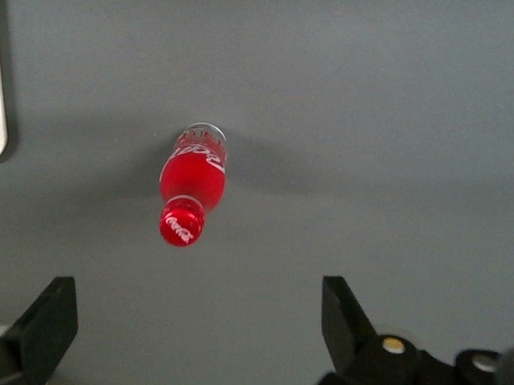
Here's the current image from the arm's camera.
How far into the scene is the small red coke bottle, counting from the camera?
It's roughly 0.306 m from the lens.

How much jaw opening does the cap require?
Close to 0.026 m.

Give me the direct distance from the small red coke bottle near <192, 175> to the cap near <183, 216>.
It comes to 0.058 m.

